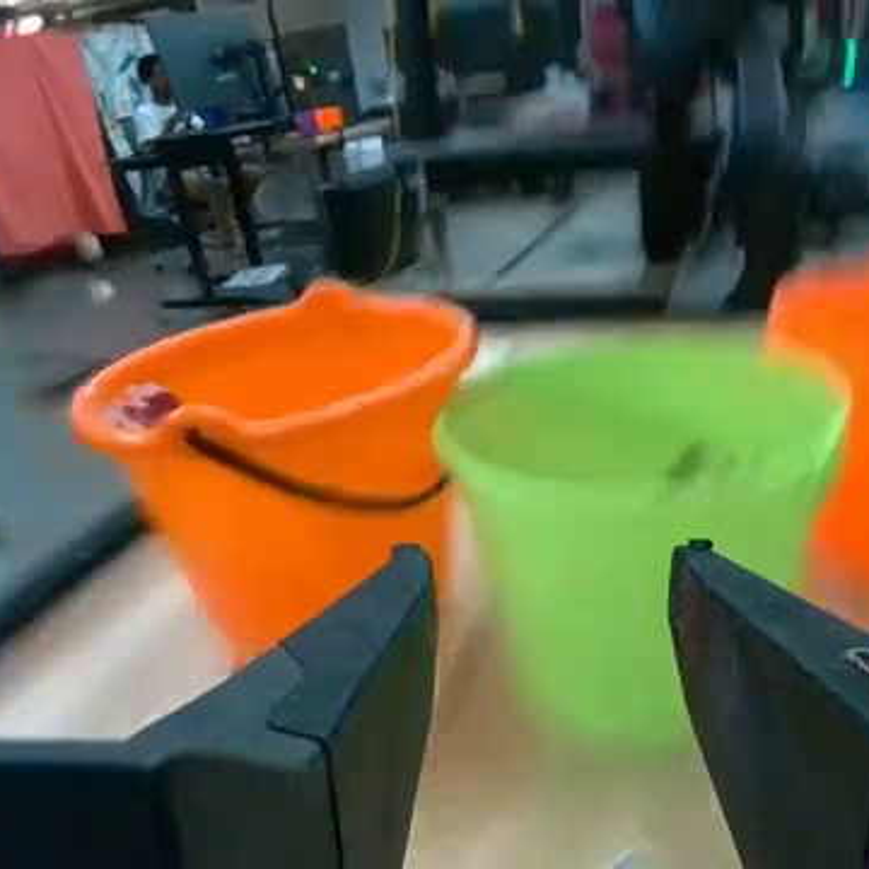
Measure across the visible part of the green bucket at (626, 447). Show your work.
Physical span ≈ 11.7 cm
Opposite edges: (498, 585), (830, 469)
Apparent span = sqrt((830 - 498)^2 + (585 - 469)^2) = 352 px
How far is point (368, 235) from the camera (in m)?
4.127
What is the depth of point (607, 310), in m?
0.763
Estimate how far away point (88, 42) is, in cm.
446.5
